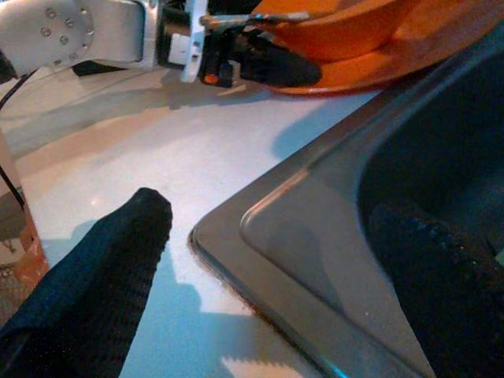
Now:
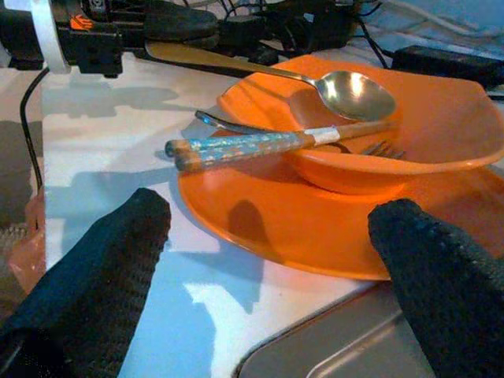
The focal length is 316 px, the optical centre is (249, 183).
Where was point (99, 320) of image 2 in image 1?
on the gripper
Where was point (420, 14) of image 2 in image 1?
out of view
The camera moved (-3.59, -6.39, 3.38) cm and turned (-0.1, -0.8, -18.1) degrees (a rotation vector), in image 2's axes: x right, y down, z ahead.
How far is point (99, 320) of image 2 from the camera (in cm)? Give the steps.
Same point in image 1: it moves with the camera, so can't triangulate
Estimated depth ~ 6.2 cm
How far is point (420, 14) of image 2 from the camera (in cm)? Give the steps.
Same point in image 1: out of view, so can't triangulate
Estimated depth ~ 48.2 cm
